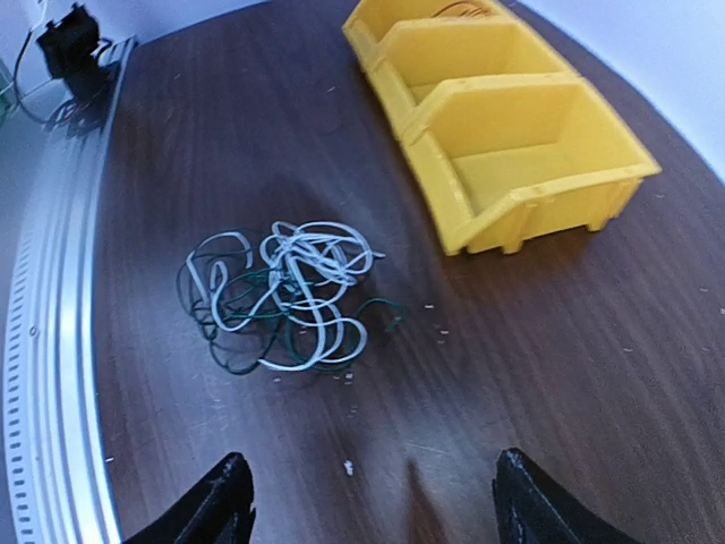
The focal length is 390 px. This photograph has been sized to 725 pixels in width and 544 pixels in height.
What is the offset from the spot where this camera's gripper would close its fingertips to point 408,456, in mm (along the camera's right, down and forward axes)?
(24, 64, 133)

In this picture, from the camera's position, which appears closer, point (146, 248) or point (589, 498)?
point (589, 498)

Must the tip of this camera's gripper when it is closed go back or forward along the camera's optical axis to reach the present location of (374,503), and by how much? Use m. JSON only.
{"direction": "forward", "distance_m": 0.119}

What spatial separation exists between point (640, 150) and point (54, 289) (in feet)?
1.784

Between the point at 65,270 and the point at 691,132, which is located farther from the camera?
the point at 691,132

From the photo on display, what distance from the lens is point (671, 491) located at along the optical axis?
0.190 metres

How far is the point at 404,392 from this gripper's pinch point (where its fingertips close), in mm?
157

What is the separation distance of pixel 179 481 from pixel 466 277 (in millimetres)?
257

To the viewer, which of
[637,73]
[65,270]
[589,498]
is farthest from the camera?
[637,73]

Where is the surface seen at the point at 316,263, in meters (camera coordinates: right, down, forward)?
(-0.036, -0.005, 0.268)

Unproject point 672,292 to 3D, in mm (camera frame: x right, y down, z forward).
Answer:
(270, 20, 267)

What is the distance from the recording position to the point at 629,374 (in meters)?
0.238

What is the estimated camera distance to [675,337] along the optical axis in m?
0.248

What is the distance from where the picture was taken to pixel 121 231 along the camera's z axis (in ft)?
1.061

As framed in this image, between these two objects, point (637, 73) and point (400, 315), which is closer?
point (400, 315)

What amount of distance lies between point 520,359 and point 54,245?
46.0cm

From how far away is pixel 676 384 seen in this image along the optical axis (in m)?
0.229

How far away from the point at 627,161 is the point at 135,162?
49.1cm

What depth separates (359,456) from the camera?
0.226 meters

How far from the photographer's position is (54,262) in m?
0.310

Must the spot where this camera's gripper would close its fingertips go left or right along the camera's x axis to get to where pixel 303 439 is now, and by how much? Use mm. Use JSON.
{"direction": "left", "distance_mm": 44}

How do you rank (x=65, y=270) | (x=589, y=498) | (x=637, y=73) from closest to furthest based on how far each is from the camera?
1. (x=589, y=498)
2. (x=65, y=270)
3. (x=637, y=73)

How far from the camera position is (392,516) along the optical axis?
206 millimetres

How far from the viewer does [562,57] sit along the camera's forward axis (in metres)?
0.448

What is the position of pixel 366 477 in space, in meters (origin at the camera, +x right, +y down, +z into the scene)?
(-0.001, 0.131, 0.219)

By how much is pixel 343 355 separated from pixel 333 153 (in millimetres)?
194

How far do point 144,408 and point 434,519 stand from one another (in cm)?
21.9
